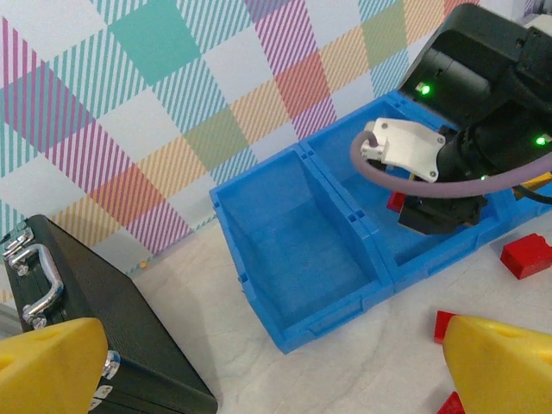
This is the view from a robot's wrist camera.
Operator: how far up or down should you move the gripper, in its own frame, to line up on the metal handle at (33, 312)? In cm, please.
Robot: Down by 14.6 centimeters
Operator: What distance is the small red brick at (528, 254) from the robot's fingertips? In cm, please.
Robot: 40.5 centimeters
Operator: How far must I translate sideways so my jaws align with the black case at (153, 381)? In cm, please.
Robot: Left by 10.8 centimeters
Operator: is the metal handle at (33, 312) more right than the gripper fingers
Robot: No
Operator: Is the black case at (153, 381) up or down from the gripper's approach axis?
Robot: Down
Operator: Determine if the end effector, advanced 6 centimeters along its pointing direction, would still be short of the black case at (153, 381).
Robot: Yes
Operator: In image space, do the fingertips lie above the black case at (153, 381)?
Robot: Yes
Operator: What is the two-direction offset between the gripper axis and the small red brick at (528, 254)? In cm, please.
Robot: Right by 28.9 centimeters, down by 14.0 centimeters
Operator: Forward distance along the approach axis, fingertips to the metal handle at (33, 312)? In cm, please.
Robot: 16.4 centimeters
